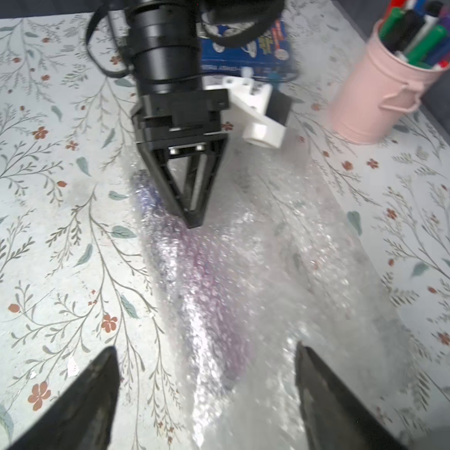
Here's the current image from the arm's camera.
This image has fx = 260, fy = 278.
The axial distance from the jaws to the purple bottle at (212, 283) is 0.16 meters.
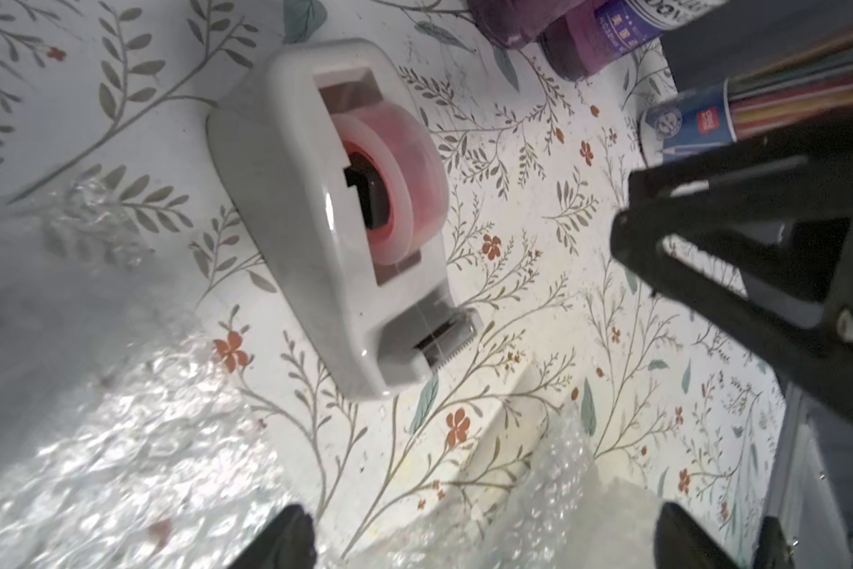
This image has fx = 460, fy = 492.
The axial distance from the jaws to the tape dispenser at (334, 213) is 0.07 meters.
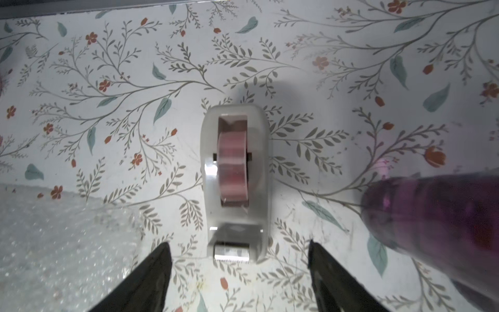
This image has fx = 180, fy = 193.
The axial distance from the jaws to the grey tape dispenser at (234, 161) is 0.04 meters.
